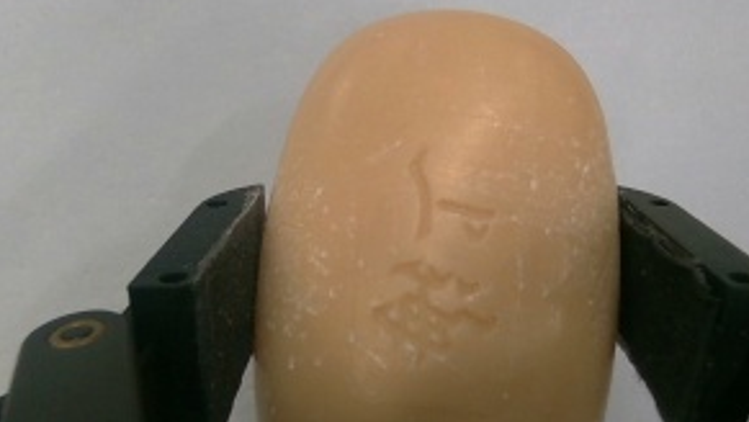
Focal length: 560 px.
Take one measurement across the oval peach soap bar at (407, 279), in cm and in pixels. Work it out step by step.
Actual span ≈ 5.5 cm
Endpoints: (261, 279), (616, 279)
Apparent span = 616 - 261 = 355 px
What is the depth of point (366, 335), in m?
0.07
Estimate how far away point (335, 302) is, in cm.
7.6
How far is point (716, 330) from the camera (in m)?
0.07
